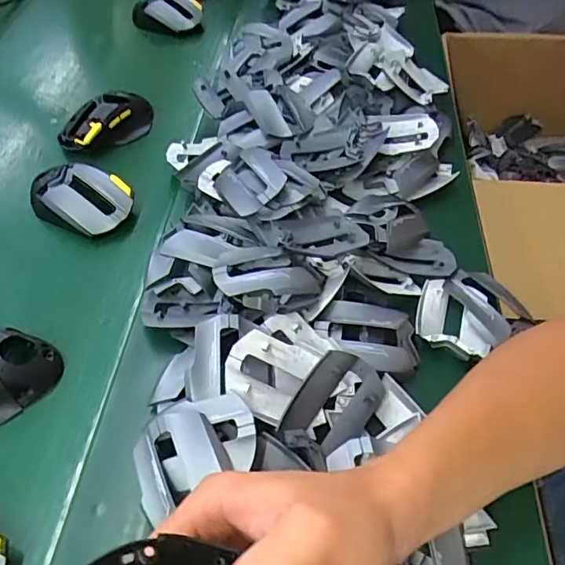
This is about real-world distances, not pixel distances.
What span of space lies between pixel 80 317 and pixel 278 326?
0.18 metres

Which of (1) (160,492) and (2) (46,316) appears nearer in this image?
(1) (160,492)

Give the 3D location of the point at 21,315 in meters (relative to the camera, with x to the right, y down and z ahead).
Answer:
(-0.221, 0.028, 0.450)

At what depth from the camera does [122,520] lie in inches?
13.25

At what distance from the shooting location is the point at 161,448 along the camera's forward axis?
336 mm

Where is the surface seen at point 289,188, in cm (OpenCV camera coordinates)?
(0.6, -8.2, 46.1)

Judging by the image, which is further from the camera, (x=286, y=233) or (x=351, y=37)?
(x=351, y=37)

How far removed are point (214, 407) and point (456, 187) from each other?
378 millimetres

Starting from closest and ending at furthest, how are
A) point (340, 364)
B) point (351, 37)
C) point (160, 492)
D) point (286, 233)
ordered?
point (160, 492)
point (340, 364)
point (286, 233)
point (351, 37)

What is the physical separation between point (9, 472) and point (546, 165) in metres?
0.88

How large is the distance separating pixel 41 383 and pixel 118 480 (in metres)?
0.10

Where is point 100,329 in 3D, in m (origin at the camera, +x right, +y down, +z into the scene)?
(-0.151, 0.040, 0.442)

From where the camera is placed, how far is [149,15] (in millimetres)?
759

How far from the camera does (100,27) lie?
1124 millimetres

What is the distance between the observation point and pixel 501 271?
2.170 feet

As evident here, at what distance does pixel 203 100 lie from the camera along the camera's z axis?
23.79 inches

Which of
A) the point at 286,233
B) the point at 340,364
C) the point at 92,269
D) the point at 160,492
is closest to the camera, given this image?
the point at 160,492

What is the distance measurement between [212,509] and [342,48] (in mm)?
579

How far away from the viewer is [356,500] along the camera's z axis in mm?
225

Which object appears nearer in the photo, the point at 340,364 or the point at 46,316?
the point at 340,364

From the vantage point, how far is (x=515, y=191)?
1.923ft

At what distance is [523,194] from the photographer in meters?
0.59

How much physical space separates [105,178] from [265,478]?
36.6 cm
